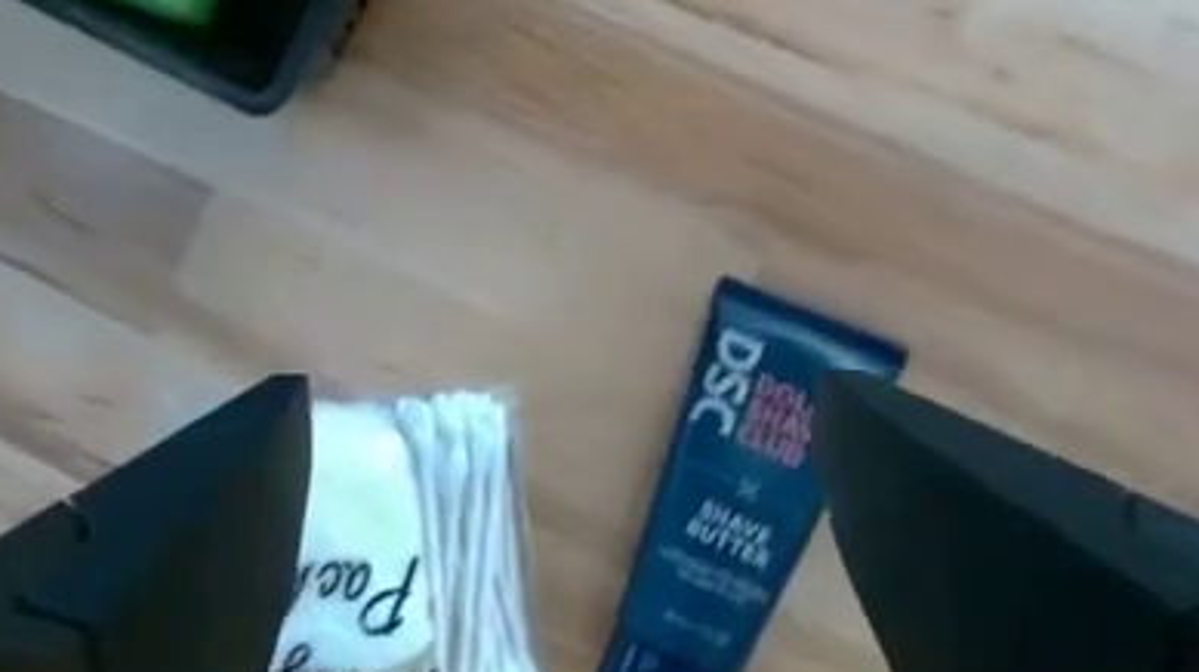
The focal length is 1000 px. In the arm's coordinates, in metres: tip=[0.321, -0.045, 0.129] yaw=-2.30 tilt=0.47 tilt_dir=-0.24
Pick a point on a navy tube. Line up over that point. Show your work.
Navy tube: pixel (728, 513)
Spot straight below the gripper: (662, 341)
Error right in the picture ≈ 0.016 m
Error up in the picture ≈ -0.037 m
Picture right, in the arm's axes = (cos(yaw), sin(yaw)) = (cos(-2.30), sin(-2.30)) = (-0.666, -0.746)
Picture up, in the arm's axes = (-sin(yaw), cos(yaw)) = (0.746, -0.666)
Move = error right × picture right + error up × picture up = 0.016 × (-0.666, -0.746) + (-0.037) × (0.746, -0.666) = (-0.038, 0.013) m
Goal = tip + move = (0.321, -0.045) + (-0.038, 0.013) = (0.283, -0.032) m
Length of the move = √((-0.038)² + 0.013²) = 0.040 m
Lined up before the move (within 0.02 m)? 0.040 ≥ 0.02, so no
